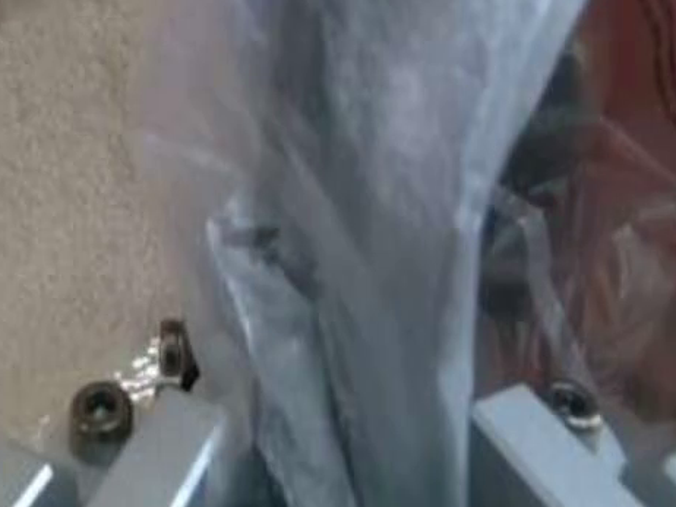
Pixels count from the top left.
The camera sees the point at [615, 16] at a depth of 178 millimeters.
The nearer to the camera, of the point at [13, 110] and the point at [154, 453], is the point at [154, 453].
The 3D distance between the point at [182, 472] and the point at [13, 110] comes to 333 millimeters.
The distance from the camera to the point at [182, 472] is 81 millimeters.
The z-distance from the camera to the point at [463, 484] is 95 millimeters.
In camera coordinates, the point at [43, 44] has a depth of 370 millimeters.
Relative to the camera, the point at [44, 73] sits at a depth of 371 millimeters.
